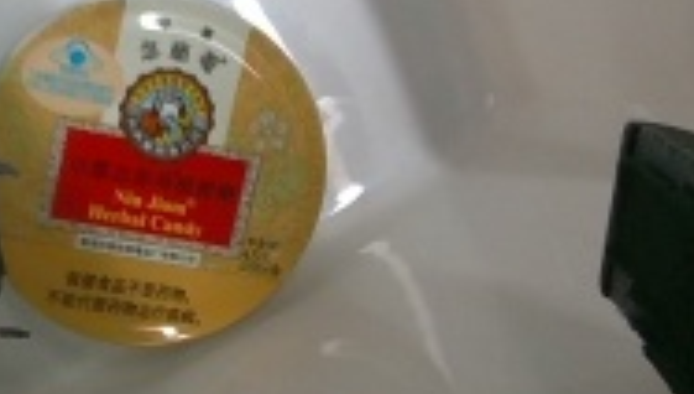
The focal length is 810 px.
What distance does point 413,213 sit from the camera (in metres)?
0.194

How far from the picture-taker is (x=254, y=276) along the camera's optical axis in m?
0.169

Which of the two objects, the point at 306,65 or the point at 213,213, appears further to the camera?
the point at 306,65

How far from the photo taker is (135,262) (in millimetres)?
161

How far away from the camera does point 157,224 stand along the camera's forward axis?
0.529ft

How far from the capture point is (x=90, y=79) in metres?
0.152

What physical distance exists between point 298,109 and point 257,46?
0.051 feet

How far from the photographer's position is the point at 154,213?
161mm

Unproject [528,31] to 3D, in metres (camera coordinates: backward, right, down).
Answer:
(-0.199, 0.043, -0.040)

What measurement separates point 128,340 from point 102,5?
6.8cm

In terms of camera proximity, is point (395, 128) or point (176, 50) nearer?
point (176, 50)

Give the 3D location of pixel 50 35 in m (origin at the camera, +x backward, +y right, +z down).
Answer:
(-0.149, -0.058, -0.031)

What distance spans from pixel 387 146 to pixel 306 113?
3.6 centimetres

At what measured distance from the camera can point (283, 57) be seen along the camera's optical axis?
162 mm

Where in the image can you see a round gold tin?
(157,165)

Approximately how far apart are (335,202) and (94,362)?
6.7cm

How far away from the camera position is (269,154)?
0.165 meters
